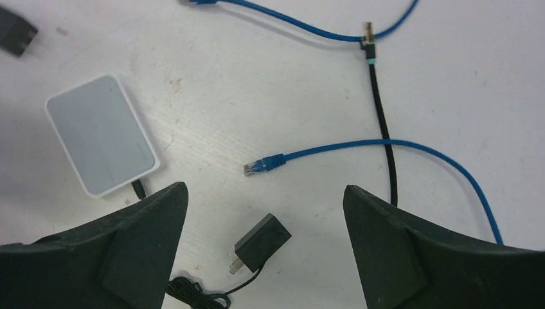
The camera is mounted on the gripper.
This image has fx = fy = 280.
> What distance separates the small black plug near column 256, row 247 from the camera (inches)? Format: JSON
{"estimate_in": 10.0}
